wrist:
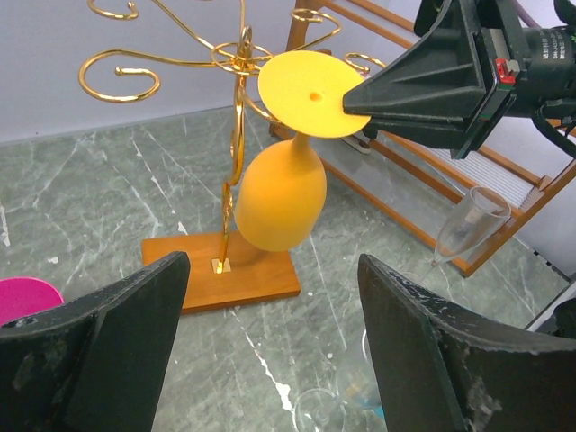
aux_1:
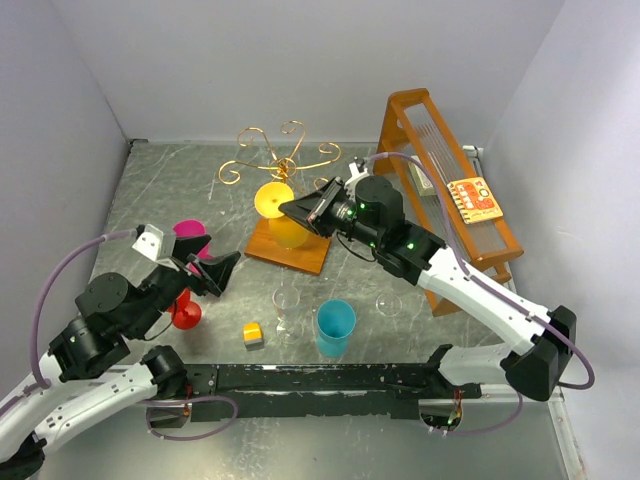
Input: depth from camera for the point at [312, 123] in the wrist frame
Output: The camera is 208 mm from the point at [312, 123] in the wrist frame.
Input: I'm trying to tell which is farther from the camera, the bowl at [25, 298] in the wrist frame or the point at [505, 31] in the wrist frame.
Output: The bowl at [25, 298] in the wrist frame, I'd say.
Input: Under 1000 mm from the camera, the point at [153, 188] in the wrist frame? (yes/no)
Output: Yes.
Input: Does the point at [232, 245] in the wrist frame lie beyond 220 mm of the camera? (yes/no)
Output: Yes.
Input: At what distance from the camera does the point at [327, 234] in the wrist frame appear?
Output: I'd say 619 mm.
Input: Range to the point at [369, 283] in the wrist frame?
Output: I'd estimate 132 mm.
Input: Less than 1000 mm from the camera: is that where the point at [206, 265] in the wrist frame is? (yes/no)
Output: Yes.
